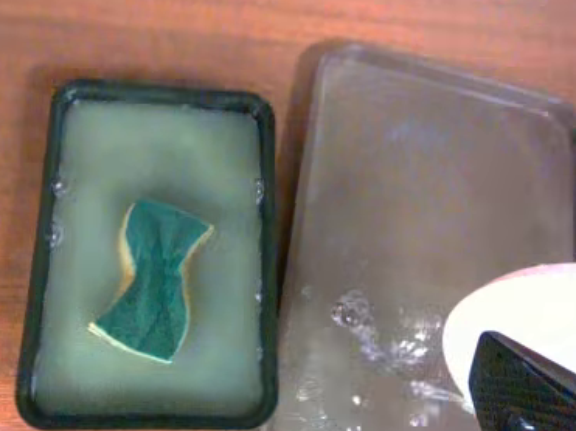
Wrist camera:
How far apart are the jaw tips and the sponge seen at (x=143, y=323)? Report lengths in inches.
~11.8 in

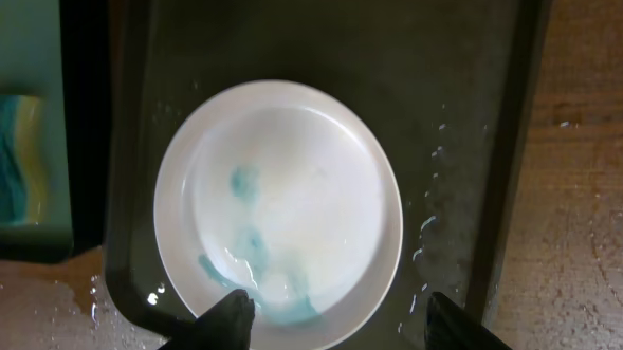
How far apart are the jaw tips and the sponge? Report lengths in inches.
~13.7 in

